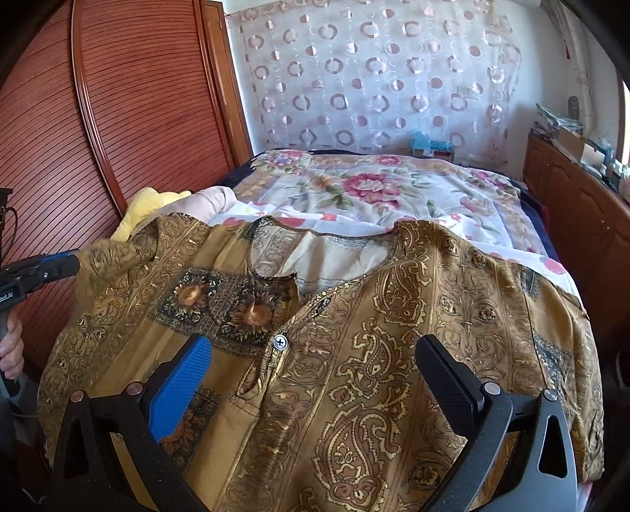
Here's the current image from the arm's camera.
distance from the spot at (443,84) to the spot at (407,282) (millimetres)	1779
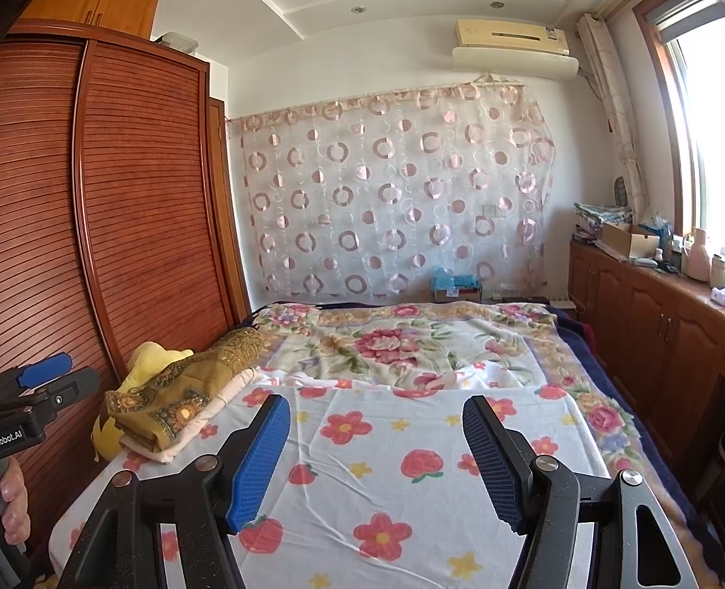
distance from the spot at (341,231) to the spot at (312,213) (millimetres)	245
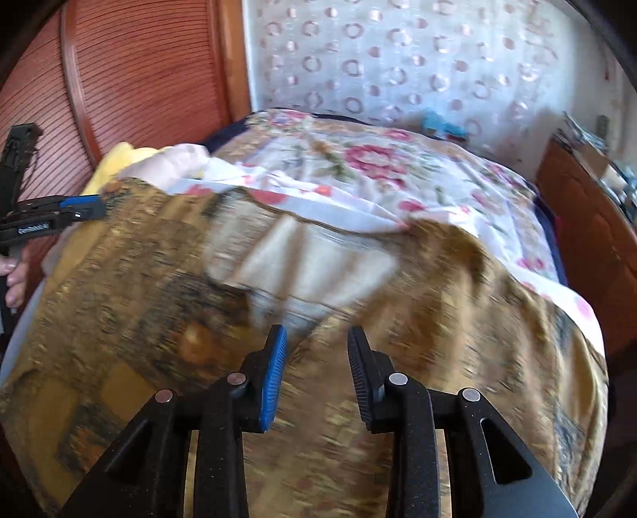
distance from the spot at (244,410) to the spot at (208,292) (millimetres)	132
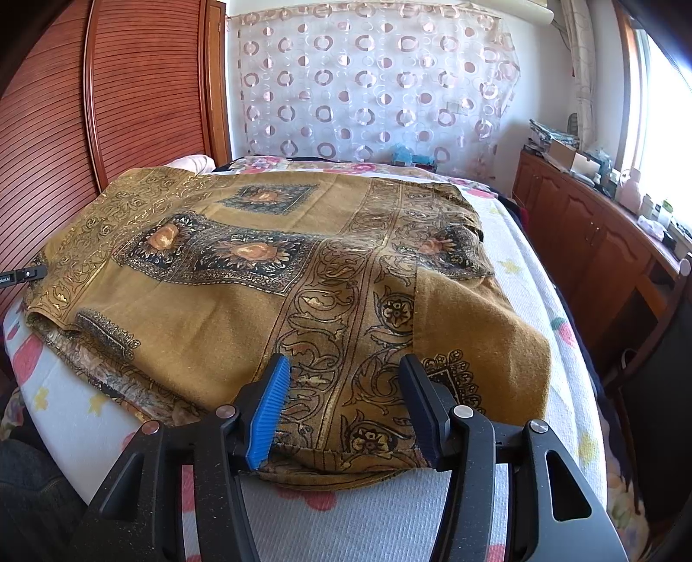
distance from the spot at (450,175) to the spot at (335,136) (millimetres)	925
